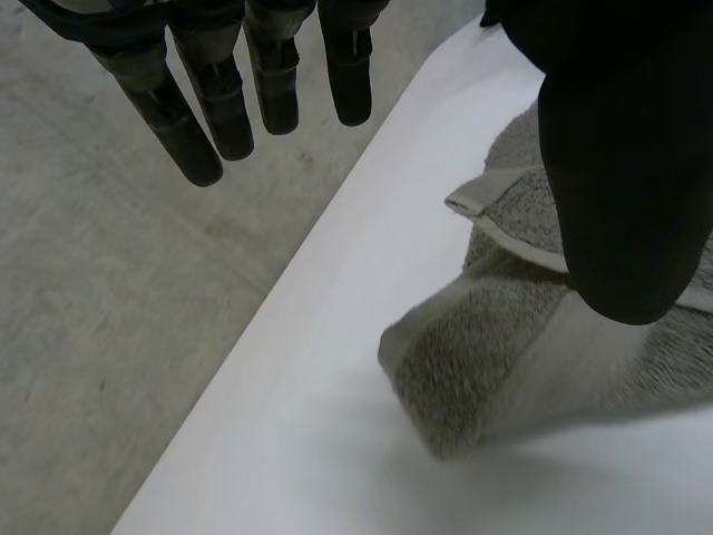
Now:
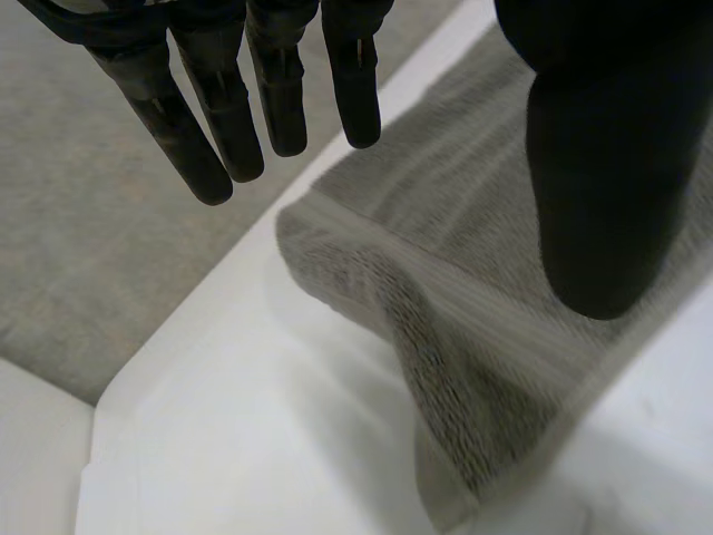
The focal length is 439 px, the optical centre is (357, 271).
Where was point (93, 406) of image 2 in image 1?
out of view
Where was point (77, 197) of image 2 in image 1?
out of view
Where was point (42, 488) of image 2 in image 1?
out of view
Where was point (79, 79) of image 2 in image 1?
out of view
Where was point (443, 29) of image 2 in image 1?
[346, 187]
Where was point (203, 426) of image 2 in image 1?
out of view
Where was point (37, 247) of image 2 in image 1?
out of view
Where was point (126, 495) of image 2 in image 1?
out of view
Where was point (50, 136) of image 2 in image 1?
out of view
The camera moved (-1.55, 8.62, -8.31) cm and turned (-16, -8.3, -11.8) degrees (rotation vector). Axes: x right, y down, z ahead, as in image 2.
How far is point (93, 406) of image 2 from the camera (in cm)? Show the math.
Same point in image 1: out of view, so can't triangulate
Estimated depth ≈ 59.0 cm
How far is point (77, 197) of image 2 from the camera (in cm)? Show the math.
Same point in image 1: out of view, so can't triangulate
Estimated depth ≈ 54.0 cm
